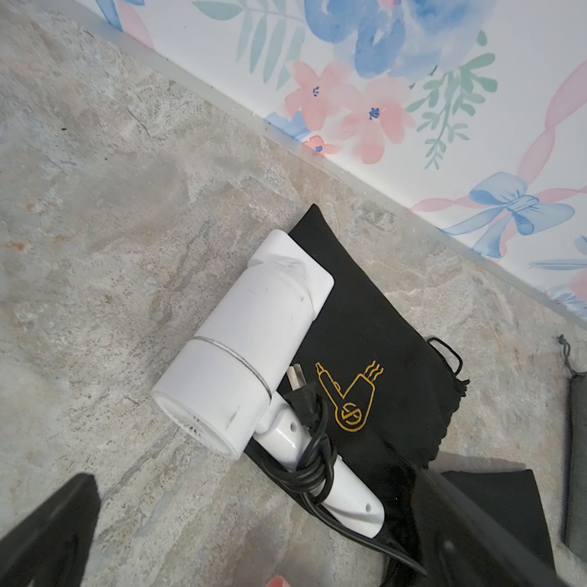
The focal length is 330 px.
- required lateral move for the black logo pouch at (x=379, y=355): right
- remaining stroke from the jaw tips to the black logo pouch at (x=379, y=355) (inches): 8.1
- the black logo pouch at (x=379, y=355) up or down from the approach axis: down
